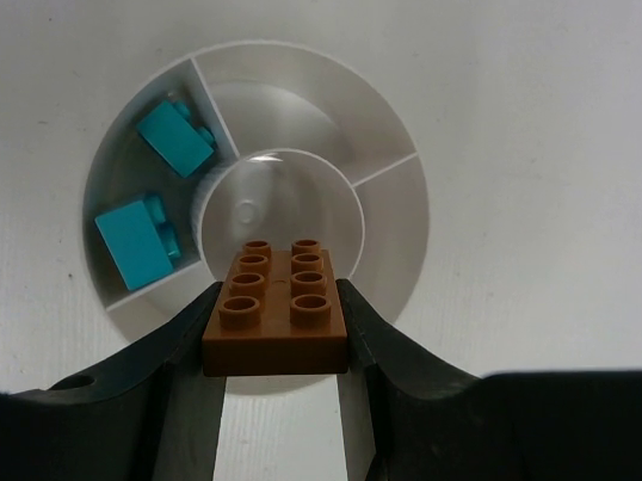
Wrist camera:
Operator: What's the z-distance of the white divided dish at (393, 167) from the camera (centimeters)?
Robot: around 21.9 cm
Operator: Range to the brown brick at (276, 304) (centimeters)?
Robot: around 12.3 cm
Operator: What's the distance to the surface at (556, 215) from the camera position (centimeters)?
Robot: around 35.8 cm
Operator: Do you think the surface at (610, 381) or the surface at (468, 124) is closer to the camera?
Robot: the surface at (610, 381)
